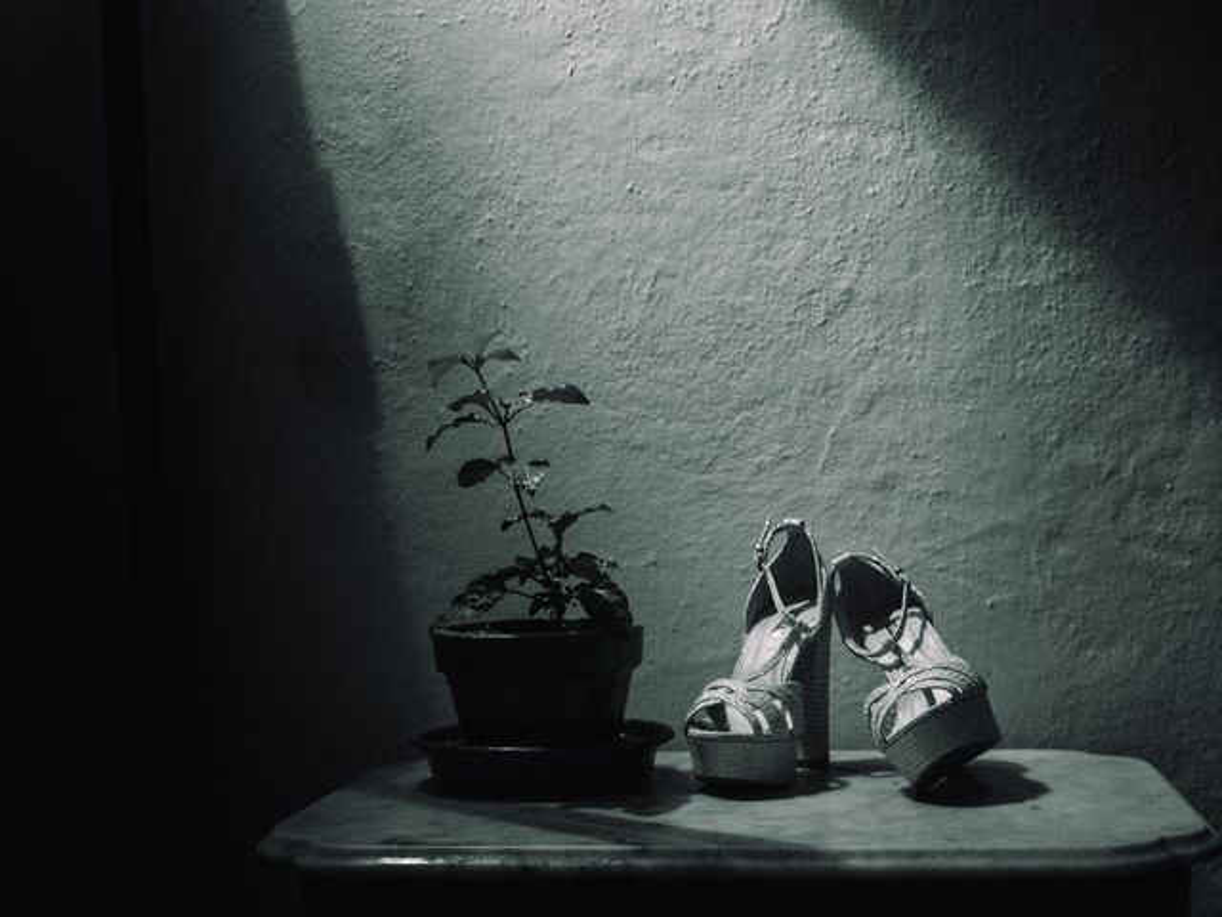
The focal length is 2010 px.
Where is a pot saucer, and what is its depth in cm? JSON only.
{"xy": [543, 763], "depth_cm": 148.0}
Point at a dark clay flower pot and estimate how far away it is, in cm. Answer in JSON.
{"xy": [537, 681], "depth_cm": 148.9}
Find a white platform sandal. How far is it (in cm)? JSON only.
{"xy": [770, 677], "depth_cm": 156.3}
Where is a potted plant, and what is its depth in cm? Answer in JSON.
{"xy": [547, 585], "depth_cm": 156.1}
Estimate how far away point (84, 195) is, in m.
1.852
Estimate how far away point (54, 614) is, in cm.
183.6
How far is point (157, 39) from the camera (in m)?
1.854
